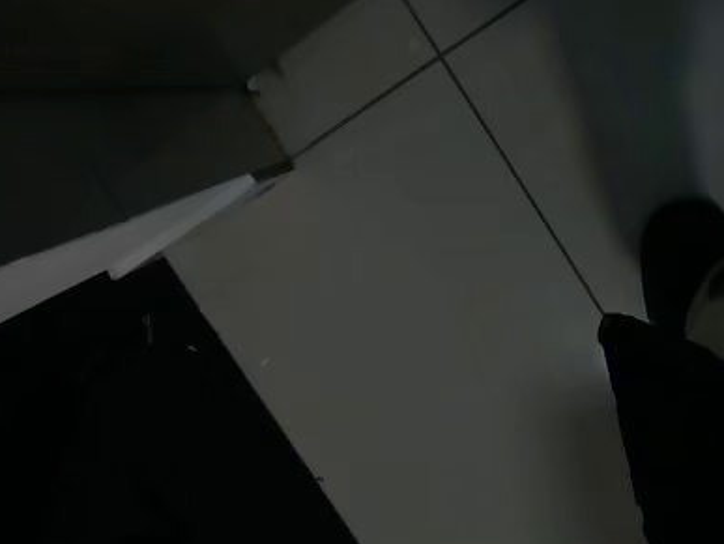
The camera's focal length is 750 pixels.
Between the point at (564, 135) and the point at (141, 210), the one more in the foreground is the point at (141, 210).
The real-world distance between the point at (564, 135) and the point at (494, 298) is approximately 0.148 metres.
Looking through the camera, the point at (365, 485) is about 0.732 metres away.
